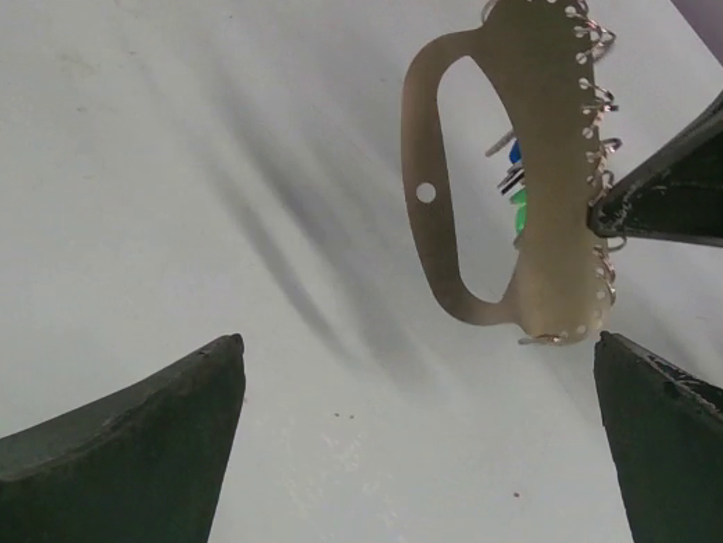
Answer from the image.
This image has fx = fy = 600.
Based on this photo, what's the distance between the surface at (580, 517) and the surface at (349, 377)?
A: 158 millimetres
B: 84 millimetres
A
Tell me whether the surface at (314, 471) is closer to the camera than the surface at (457, 213).
A: No
B: Yes
B
Does the surface at (232, 88) lie farther from the camera than the surface at (269, 443)?
A: Yes
B: No
A
What depth would a depth sensor at the camera report for the surface at (70, 82)?
A: 317 millimetres
B: 676 millimetres
A
how far is it the surface at (269, 443) to the surface at (232, 88)
A: 61 millimetres
B: 199 millimetres
C: 110 millimetres
D: 34 millimetres
B
